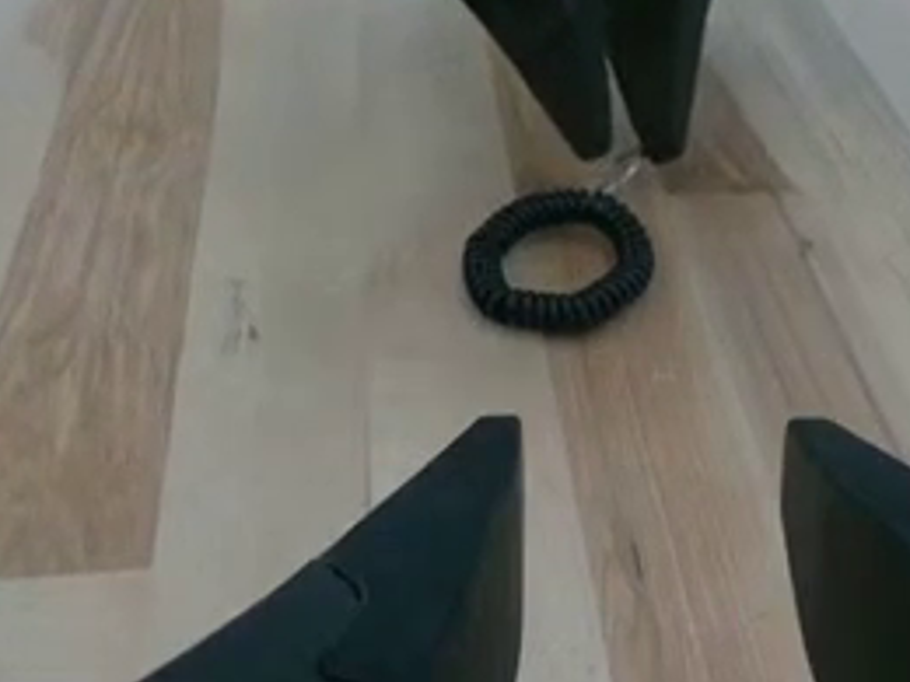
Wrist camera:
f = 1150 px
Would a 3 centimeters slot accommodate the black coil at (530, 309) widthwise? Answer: No.
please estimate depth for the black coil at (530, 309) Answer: 0.279 meters.
